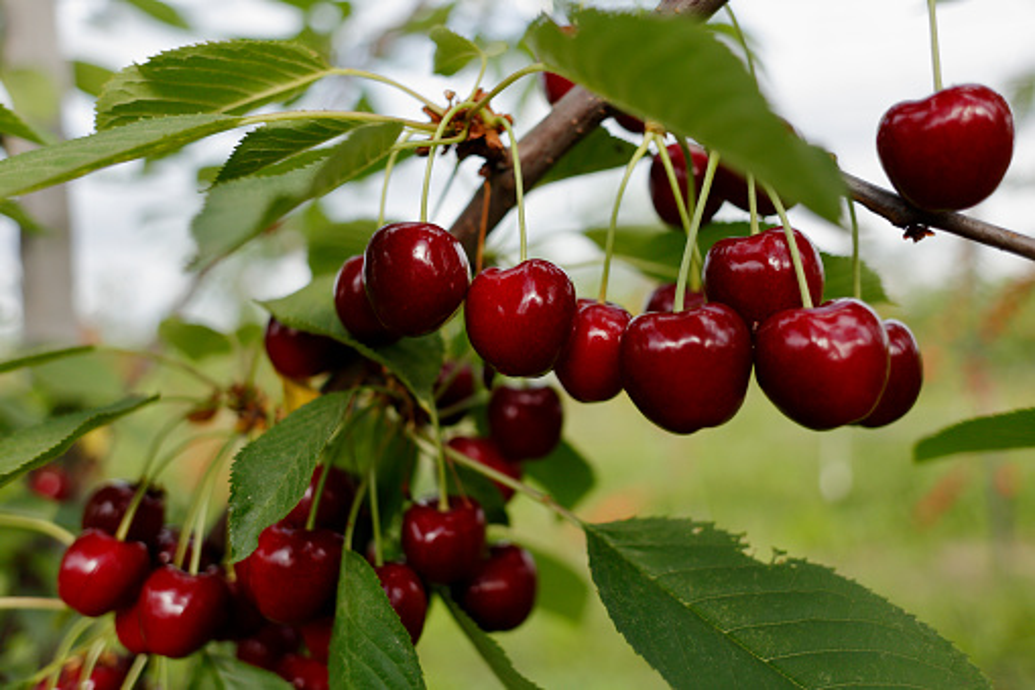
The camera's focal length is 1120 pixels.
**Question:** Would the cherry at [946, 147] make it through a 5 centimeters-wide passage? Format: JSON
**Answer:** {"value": true}

